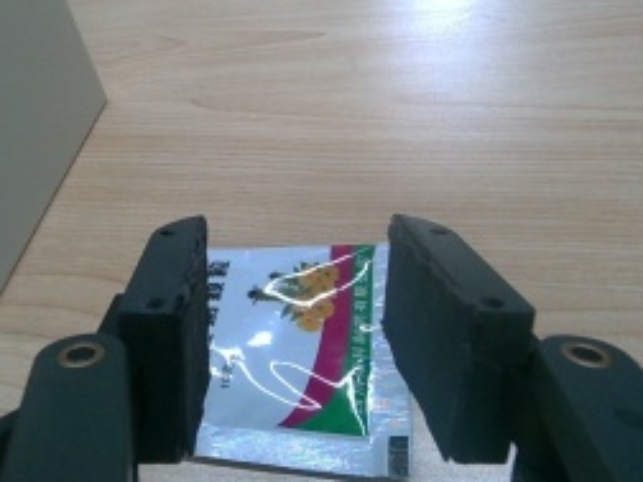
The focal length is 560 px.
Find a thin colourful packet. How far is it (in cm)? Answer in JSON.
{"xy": [307, 404], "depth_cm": 15.0}
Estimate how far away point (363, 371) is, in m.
0.15
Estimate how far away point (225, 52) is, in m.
0.28
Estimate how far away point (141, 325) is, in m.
0.07
